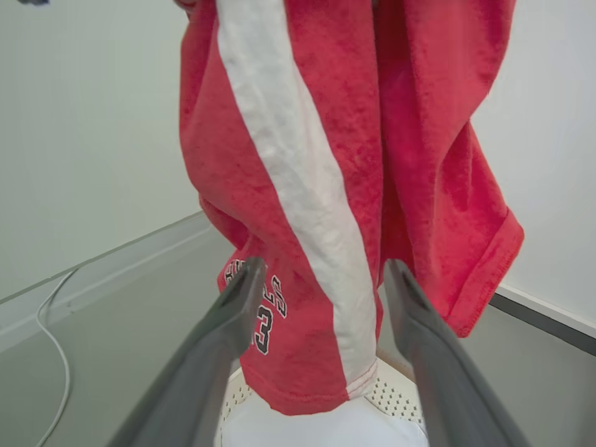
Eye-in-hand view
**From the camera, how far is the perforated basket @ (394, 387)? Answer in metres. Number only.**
0.382

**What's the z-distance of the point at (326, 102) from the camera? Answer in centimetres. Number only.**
10.9

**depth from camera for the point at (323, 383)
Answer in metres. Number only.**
0.162

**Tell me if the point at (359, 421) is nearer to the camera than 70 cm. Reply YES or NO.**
YES.

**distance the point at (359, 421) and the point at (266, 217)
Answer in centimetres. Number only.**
41.9

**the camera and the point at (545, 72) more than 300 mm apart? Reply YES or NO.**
YES.

